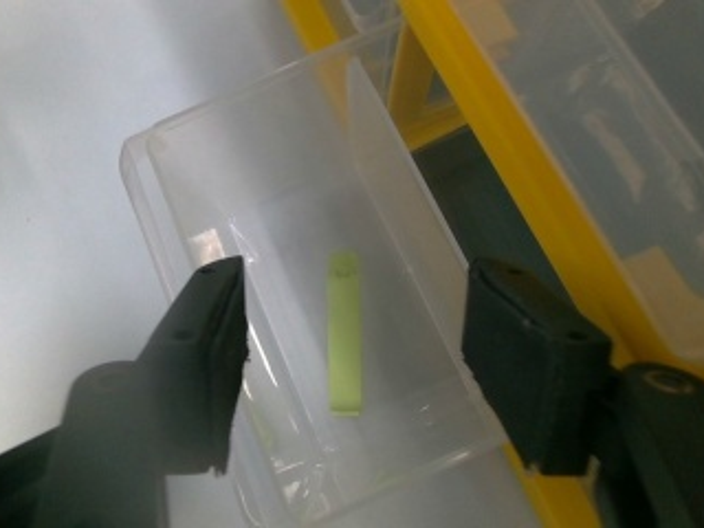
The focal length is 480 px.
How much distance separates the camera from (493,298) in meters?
0.09

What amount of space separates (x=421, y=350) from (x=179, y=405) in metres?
0.16

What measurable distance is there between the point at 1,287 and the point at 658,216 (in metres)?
0.27

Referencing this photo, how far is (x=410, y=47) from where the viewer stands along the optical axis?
0.493 feet

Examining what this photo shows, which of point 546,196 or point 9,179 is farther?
point 9,179

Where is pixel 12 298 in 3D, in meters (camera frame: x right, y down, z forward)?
(-0.170, 0.017, 0.224)

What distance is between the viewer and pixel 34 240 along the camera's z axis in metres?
0.23

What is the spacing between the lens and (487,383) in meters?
0.09

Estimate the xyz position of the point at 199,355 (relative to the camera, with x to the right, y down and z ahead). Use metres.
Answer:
(-0.023, 0.014, 0.070)

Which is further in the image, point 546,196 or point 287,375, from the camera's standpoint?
point 287,375

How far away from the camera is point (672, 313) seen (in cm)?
10.3

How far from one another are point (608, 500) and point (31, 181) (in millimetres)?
277

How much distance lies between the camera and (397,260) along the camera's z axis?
0.23 m

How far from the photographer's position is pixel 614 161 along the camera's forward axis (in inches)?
4.14

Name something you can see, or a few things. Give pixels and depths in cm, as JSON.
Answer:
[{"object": "pale green stick", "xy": [344, 331], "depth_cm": 19.4}]

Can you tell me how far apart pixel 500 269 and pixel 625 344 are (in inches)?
1.47

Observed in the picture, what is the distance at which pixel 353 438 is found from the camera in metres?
0.21

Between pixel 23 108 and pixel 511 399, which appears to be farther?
pixel 23 108
